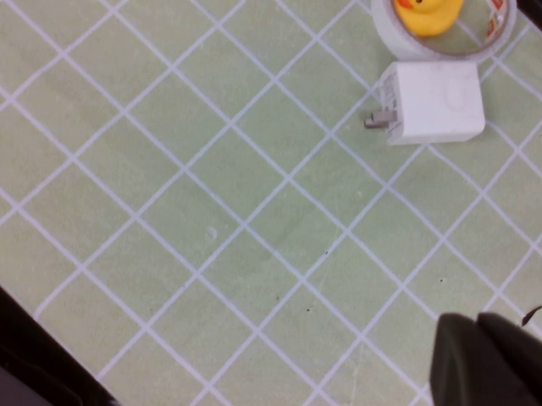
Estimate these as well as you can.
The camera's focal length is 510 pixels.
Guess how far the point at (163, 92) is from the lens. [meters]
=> It's 0.306 meters away.
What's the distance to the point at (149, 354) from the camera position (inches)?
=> The depth is 11.1 inches.
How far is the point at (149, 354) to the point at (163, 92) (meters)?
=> Somewhere around 0.152 meters.
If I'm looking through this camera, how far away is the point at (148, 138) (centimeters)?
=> About 30.1 centimeters from the camera.
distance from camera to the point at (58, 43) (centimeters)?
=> I'd estimate 30.0 centimeters.
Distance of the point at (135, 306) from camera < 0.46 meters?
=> Yes
